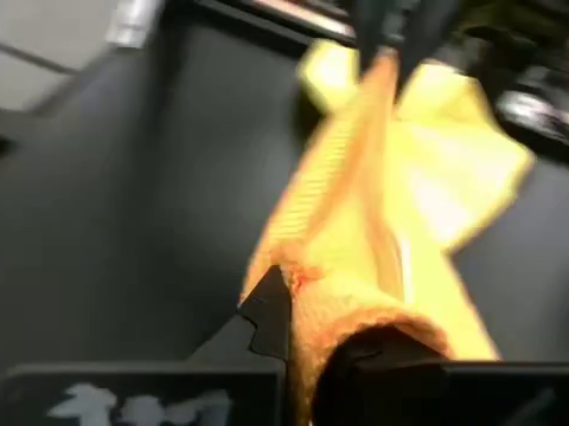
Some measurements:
What's the z-distance of pixel [27, 275] from the camera (metres)? Just the number. 0.163
Give me the difference in range between pixel [300, 92] and pixel [535, 394], the first being farther. (in metres) Just the number. 0.328
How much distance lies between pixel [300, 92] and pixel [12, 286], point to point (metres)? Just the number. 0.287
For this photo, is pixel [18, 101] or pixel [12, 286] closer to the camera? pixel [12, 286]
How far does the camera sit from pixel [528, 240] (metres)? Just the number. 0.320
Give the depth of pixel [240, 136] relative to the camera. (in metres) Just the number. 0.286
